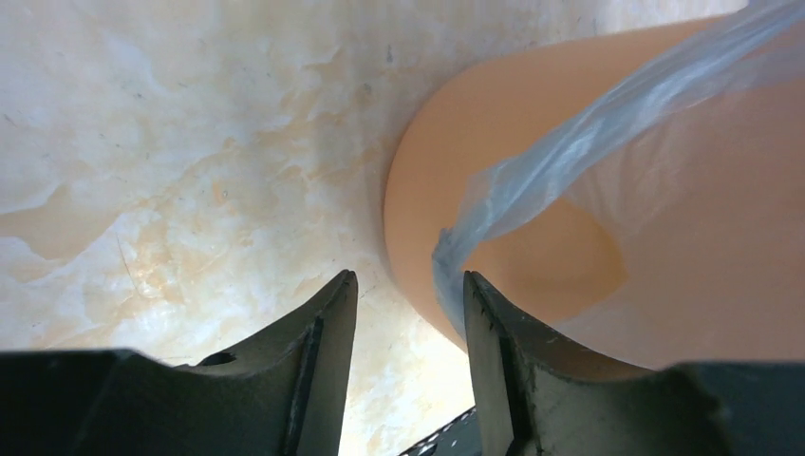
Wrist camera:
Q1. How far are the gripper fingertips from the trash bag at (678,159)? Tell me briefly.
A1. 9.4 centimeters in a straight line.

